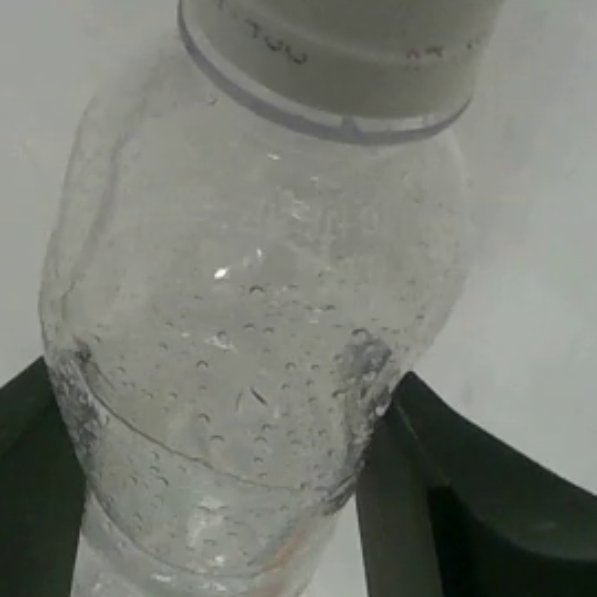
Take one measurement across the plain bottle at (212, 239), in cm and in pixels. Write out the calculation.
Actual size ≈ 16.2 cm
Endpoints: (62, 200), (451, 302)
Size in the image = √((451 - 62)² + (302 - 200)²) = 402 px
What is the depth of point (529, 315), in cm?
30.0
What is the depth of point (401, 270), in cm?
29.6
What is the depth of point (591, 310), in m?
0.29
